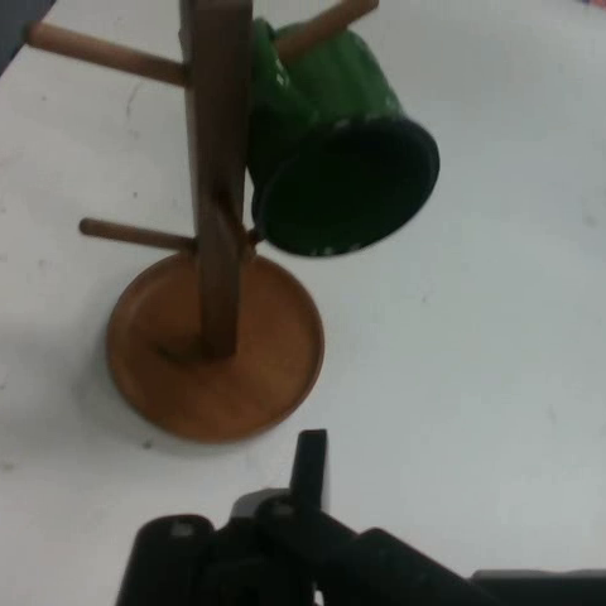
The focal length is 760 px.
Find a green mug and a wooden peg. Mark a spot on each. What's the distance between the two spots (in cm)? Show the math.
Green mug: at (345, 169), depth: about 38.8 cm
Wooden peg: at (44, 37), depth: about 26.8 cm
Difference in the image plane: about 10.2 cm
Depth difference = 38.8 - 26.8 = 12.0 cm
Straight-line distance = sqrt(difference in the image plane^2 + depth difference^2) = sqrt(10.2^2 + 12.0^2) = 15.7 cm
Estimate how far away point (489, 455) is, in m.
0.55
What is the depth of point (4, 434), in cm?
49.9
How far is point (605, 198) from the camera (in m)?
0.69
